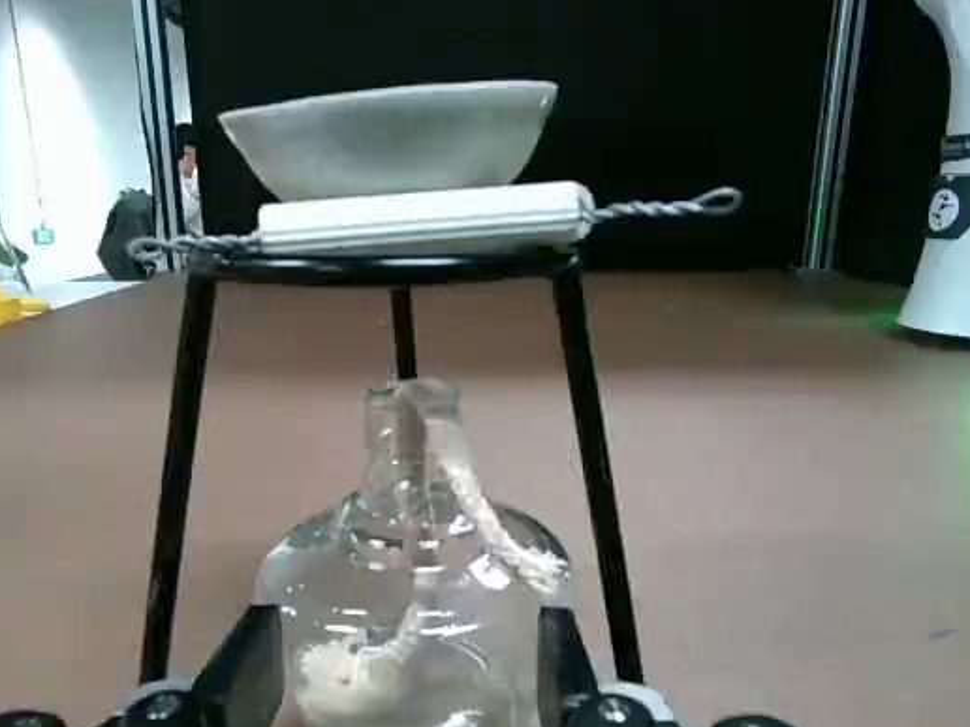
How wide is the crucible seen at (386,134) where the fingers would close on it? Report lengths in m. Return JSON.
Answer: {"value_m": 0.016}
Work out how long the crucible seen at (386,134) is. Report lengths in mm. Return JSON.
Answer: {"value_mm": 55}
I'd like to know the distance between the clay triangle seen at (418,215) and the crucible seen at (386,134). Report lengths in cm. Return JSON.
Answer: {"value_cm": 1.4}
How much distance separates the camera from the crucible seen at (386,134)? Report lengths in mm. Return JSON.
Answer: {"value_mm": 117}
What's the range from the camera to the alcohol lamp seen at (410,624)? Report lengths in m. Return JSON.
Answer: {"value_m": 0.154}
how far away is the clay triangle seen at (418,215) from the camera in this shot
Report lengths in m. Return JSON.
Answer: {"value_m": 0.117}
